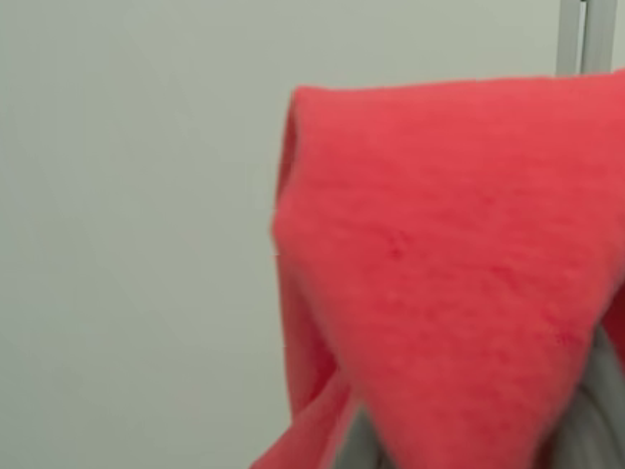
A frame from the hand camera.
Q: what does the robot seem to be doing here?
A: holding up a piece of fabric
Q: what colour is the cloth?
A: red
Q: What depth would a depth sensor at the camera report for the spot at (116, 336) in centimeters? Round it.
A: 81cm.
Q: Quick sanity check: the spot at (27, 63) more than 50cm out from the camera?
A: Yes.
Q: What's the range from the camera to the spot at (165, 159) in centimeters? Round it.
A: 77cm.
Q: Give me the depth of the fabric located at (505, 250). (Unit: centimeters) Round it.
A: 8cm.
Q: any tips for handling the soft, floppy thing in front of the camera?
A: grip it firmly and avoid snagging it
